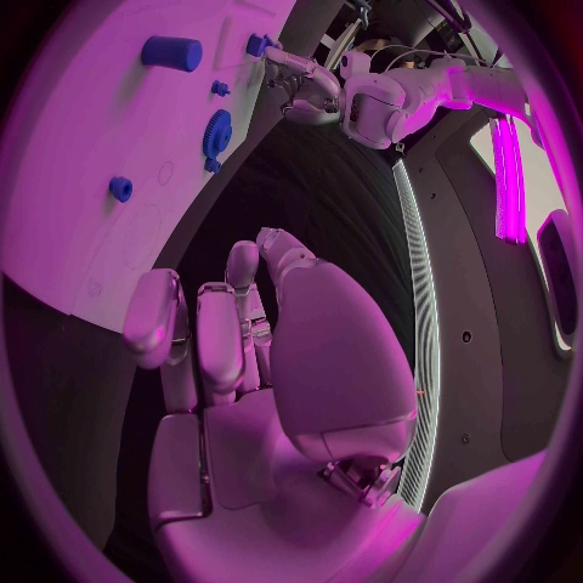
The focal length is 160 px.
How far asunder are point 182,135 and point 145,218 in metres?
0.082

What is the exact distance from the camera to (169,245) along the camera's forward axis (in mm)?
236

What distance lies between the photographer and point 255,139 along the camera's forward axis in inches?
16.46

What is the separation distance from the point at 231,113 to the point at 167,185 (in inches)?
5.73

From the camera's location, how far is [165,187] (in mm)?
143

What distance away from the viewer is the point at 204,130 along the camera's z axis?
0.156 m

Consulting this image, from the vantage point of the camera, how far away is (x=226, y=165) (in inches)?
12.84

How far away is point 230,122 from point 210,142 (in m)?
0.044

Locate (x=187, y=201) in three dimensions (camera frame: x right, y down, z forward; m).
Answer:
(-0.155, -0.113, 0.213)

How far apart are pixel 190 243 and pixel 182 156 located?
0.723ft

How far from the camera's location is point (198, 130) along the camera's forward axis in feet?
0.474

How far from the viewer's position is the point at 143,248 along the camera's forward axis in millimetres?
149

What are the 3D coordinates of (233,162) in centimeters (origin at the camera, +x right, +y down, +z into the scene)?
(-13.8, -26.9, 36.2)

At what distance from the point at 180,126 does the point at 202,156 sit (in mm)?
78

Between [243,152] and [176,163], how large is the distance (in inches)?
12.62

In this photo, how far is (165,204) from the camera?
0.160m

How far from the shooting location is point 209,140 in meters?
0.167

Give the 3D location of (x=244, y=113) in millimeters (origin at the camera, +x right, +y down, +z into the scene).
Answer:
(-79, -267, 231)
